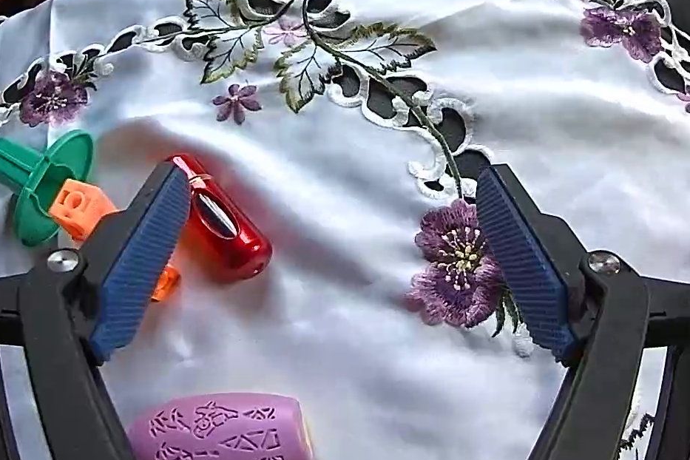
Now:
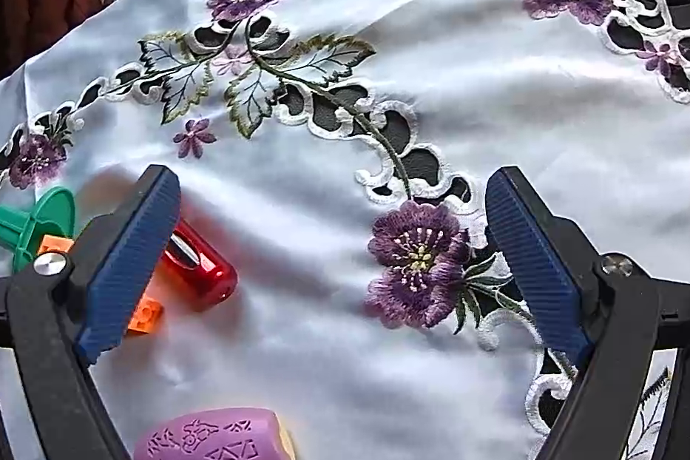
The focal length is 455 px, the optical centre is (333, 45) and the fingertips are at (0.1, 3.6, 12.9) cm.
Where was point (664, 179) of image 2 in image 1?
out of view
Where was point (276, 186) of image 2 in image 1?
[323, 165]
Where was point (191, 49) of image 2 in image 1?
[241, 13]
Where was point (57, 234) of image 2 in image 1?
[69, 179]
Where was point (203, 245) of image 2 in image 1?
[239, 214]
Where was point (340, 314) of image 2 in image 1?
[378, 305]
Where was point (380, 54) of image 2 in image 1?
[441, 51]
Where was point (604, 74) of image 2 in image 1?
[649, 108]
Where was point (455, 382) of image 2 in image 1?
[488, 385]
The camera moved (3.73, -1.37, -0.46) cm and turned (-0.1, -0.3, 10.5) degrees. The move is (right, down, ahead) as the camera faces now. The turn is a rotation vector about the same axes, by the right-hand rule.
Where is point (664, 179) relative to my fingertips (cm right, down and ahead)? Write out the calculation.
In image 1: out of view, so can't triangulate
Depth ≈ 17.0 cm
Right of the camera ≈ 16.0 cm
Down from the camera ≈ 6.5 cm
Offset = (right, down, depth) - fingertips = (16.0, 6.5, 17.0) - (0.1, 3.6, 12.9) = (15.9, 2.9, 4.1) cm
If I closed now, would that point be between the fingertips? no
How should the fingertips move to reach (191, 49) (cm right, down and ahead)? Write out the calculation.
In image 1: (241, 13)
Lens distortion: too large to triangulate
Depth ≈ 31.7 cm
Right of the camera ≈ -10.2 cm
Down from the camera ≈ 0.3 cm
Offset = (right, down, depth) - fingertips = (-10.2, 0.3, 31.7) - (0.1, 3.6, 12.9) = (-10.3, -3.3, 18.8) cm
If I closed now, would that point be between the fingertips? no
